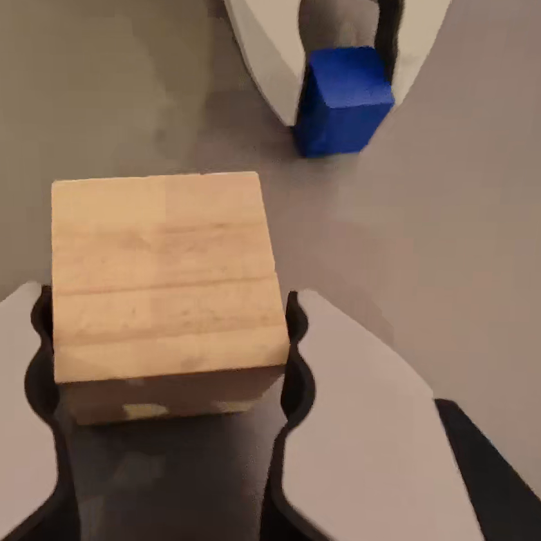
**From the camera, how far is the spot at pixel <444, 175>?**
213 millimeters

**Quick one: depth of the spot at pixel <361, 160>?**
208 millimeters

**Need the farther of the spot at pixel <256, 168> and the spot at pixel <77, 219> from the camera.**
The spot at pixel <256, 168>

